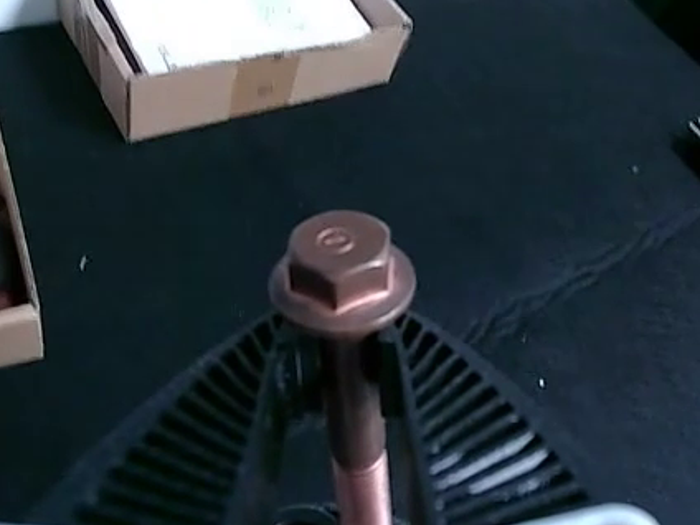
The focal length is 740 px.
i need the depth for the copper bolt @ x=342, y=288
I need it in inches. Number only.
4.7

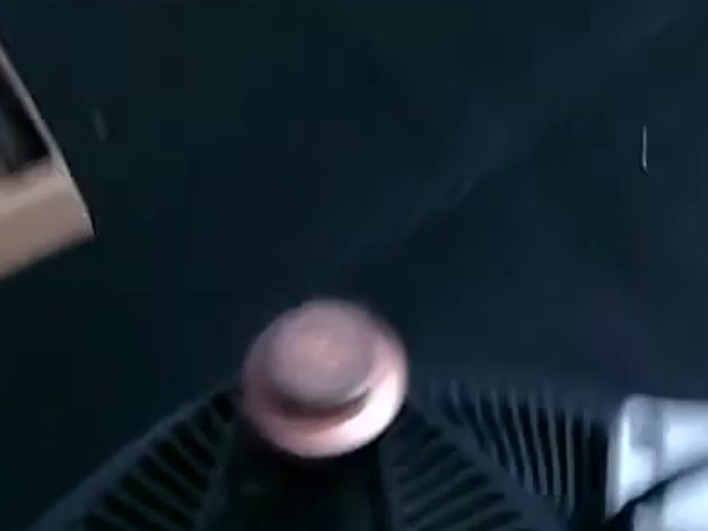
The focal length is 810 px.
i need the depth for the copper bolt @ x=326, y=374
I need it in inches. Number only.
4.3

